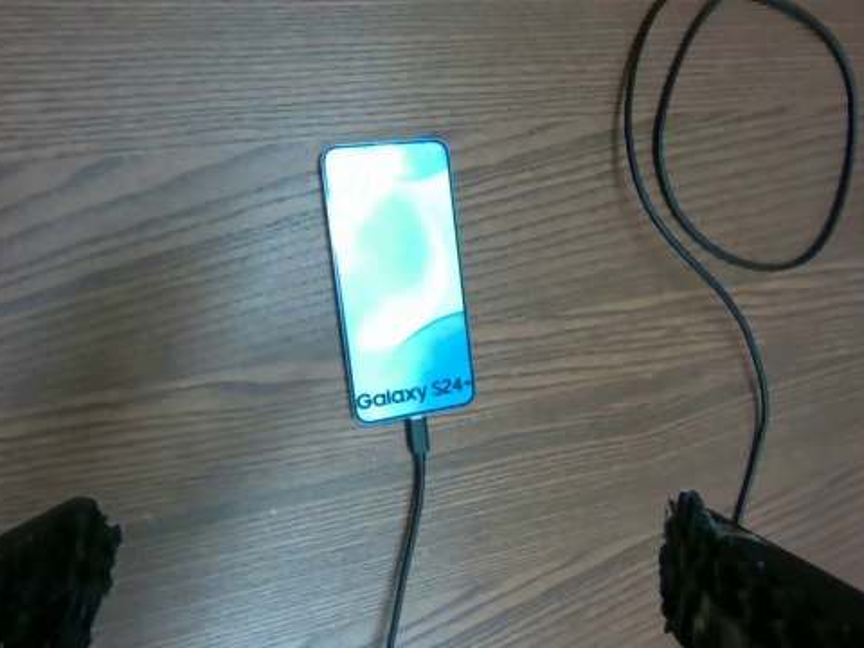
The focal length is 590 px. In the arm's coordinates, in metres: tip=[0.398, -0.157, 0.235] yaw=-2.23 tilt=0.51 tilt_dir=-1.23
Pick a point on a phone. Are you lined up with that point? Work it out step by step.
Phone: at (389, 198)
Spot straight below the gripper: (264, 370)
Gap right in the image ≈ 0.068 m
Gap up in the image ≈ 0.098 m
Image right, in the arm's axes = (cos(yaw), sin(yaw)) = (cos(-2.23), sin(-2.23)) = (-0.612, -0.790)
Image up, in the arm's axes = (-sin(yaw), cos(yaw)) = (0.790, -0.612)
Move = gap right × image right + gap up × image up = 0.068 × (-0.612, -0.790) + 0.098 × (0.790, -0.612) = (0.036, -0.114) m
Target = tip + move = (0.398, -0.157) + (0.036, -0.114) = (0.434, -0.271) m
Distance to move = √(0.036² + (-0.114)²) = 0.120 m
Lined up (within 0.02 m)? 0.120 ≥ 0.02, so no
